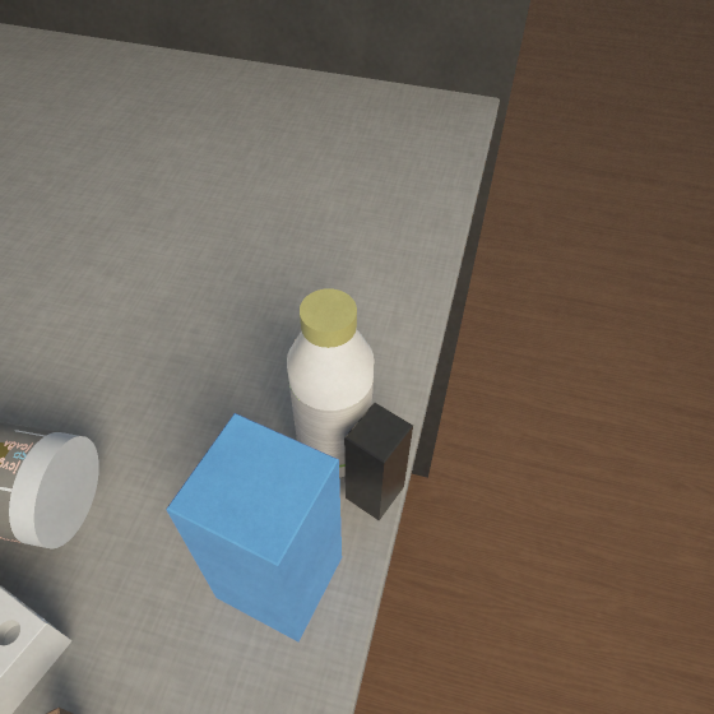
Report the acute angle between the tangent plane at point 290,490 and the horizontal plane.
0 degrees

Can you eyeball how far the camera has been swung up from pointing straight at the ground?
37 degrees

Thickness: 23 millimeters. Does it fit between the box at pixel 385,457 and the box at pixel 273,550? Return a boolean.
true

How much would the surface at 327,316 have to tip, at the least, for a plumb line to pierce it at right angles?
0 degrees

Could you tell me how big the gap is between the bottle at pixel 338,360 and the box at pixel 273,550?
44 millimeters

